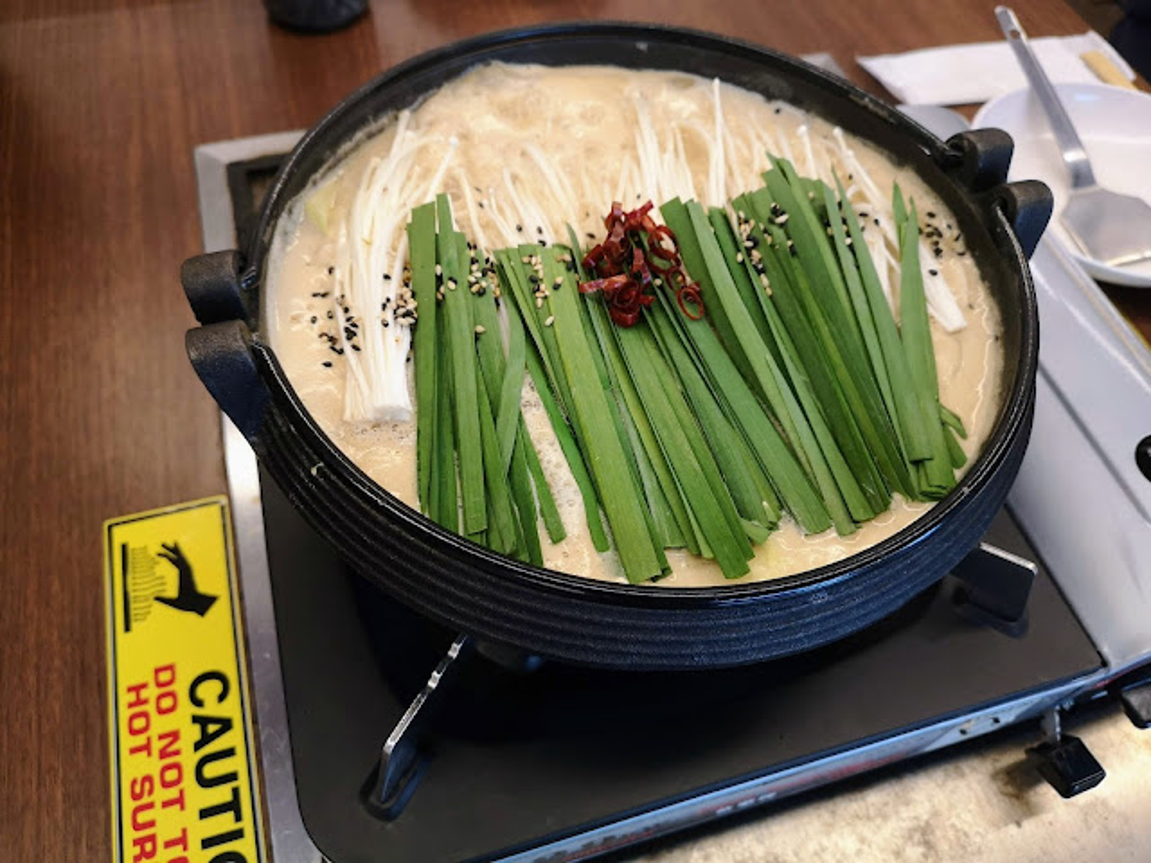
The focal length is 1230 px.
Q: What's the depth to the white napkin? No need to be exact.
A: 66 cm.
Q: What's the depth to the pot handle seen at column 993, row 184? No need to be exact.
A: 44 cm.
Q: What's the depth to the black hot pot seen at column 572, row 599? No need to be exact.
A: 34 cm.
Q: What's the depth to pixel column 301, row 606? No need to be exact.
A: 43 cm.
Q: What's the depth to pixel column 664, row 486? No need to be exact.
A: 39 cm.
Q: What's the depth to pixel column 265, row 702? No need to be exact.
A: 43 cm.
